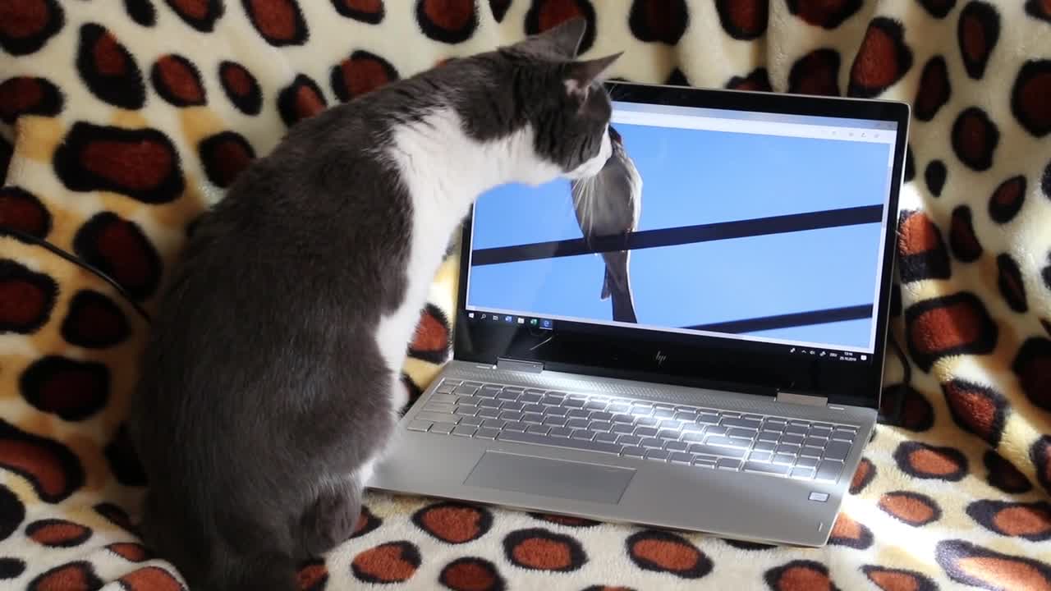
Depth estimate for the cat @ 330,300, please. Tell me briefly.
Estimated at 119 cm.
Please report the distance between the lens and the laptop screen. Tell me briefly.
Somewhere near 135 cm.
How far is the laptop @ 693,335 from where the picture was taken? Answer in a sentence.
The depth is 136 cm.
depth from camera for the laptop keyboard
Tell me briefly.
Roughly 131 cm from the viewpoint.
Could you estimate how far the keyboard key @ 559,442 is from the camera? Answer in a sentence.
The camera is 130 cm from the keyboard key @ 559,442.
